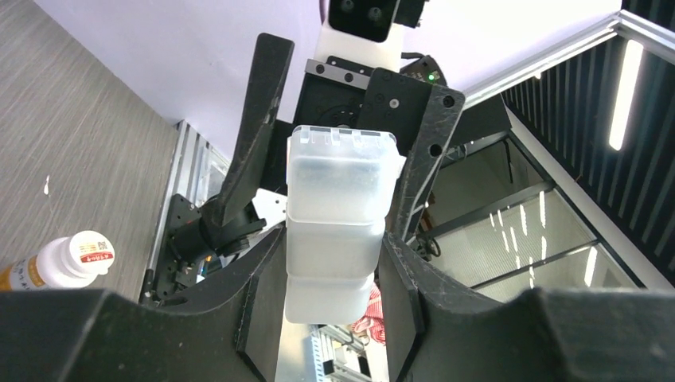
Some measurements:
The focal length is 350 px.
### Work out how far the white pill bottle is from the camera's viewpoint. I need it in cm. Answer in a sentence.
I'd say 28.5 cm.

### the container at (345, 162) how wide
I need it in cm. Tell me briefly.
About 3.6 cm across.

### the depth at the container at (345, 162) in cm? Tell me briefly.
11.2 cm from the camera.

